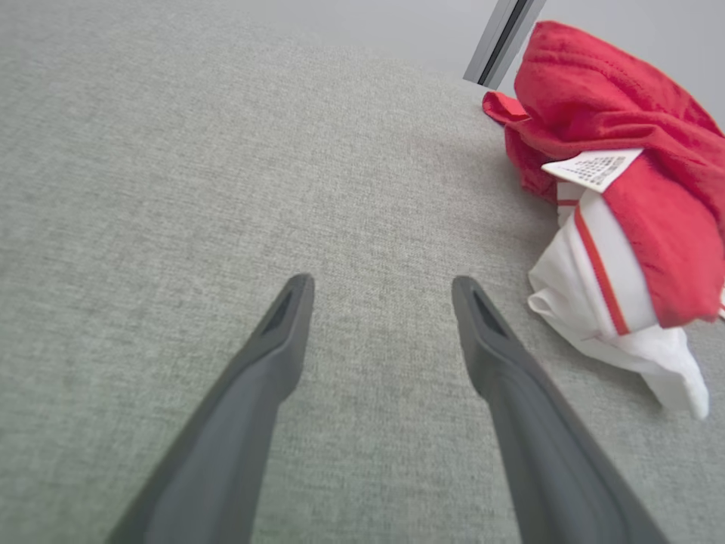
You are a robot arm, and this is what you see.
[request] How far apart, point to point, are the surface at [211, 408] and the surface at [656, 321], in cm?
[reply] 12.8
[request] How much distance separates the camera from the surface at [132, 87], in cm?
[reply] 18.0
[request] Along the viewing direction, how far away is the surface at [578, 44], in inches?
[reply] 5.8
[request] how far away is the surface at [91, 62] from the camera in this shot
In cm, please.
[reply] 18.6
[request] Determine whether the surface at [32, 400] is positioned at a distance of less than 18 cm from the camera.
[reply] yes
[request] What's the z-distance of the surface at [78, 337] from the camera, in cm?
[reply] 10.8
